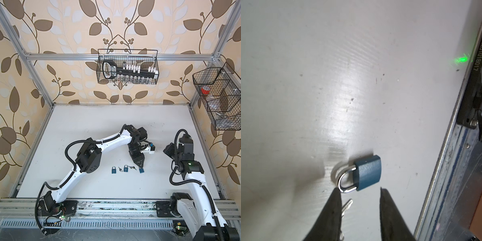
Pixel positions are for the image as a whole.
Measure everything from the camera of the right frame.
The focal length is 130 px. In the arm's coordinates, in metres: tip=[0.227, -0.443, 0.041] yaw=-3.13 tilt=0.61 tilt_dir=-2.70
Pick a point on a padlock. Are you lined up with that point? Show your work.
Padlock: at (367, 173)
Going straight down, the gripper lands at: (344, 178)
Offset right in the picture ≈ 0.018 m
Offset up in the picture ≈ 0.004 m
Picture right, in the arm's axes = (cos(yaw), sin(yaw)) = (cos(-3.13), sin(-3.13)) = (-1.000, -0.012)
Picture up, in the arm's axes = (-sin(yaw), cos(yaw)) = (0.012, -1.000)
Move = offset right × picture right + offset up × picture up = 0.018 × (-1.000, -0.012) + 0.004 × (0.012, -1.000) = (-0.018, -0.004) m
Target = tip + move = (0.227, -0.443) + (-0.018, -0.004) = (0.209, -0.447) m
Distance to move = √((-0.018)² + (-0.004)²) = 0.018 m
Lined up (within 0.02 m)? 0.018 < 0.02, so yes
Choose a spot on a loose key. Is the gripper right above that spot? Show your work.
Loose key: at (347, 205)
Going straight down, the gripper lands at: (344, 178)
Offset right in the picture ≈ 0.004 m
Offset up in the picture ≈ -0.028 m
Picture right, in the arm's axes = (cos(yaw), sin(yaw)) = (cos(-3.13), sin(-3.13)) = (-1.000, -0.012)
Picture up, in the arm's axes = (-sin(yaw), cos(yaw)) = (0.012, -1.000)
Move = offset right × picture right + offset up × picture up = 0.004 × (-1.000, -0.012) + (-0.028) × (0.012, -1.000) = (-0.004, 0.028) m
Target = tip + move = (0.227, -0.443) + (-0.004, 0.028) = (0.223, -0.415) m
Distance to move = √((-0.004)² + 0.028²) = 0.028 m
Lined up (within 0.02 m)? 0.028 ≥ 0.02, so no
